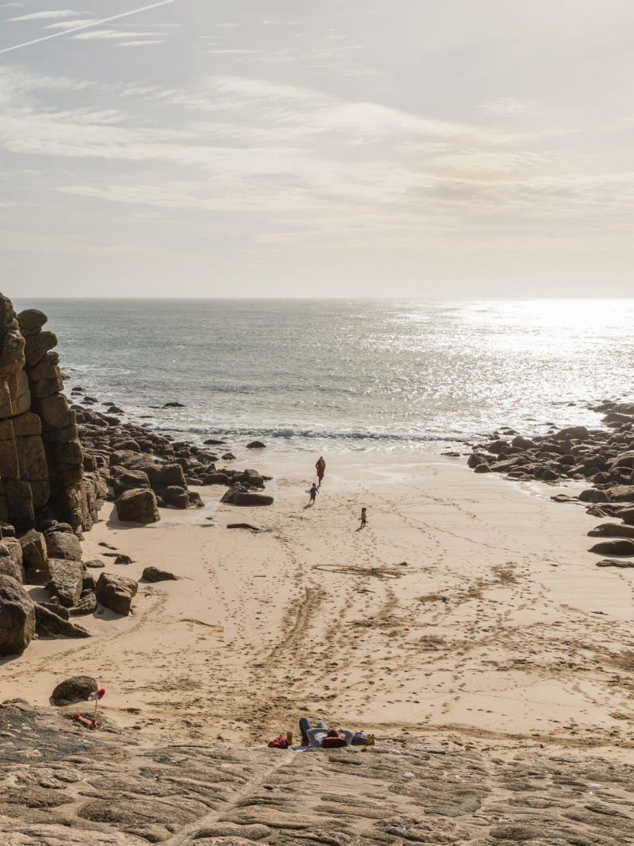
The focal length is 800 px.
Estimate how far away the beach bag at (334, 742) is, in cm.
1157.0
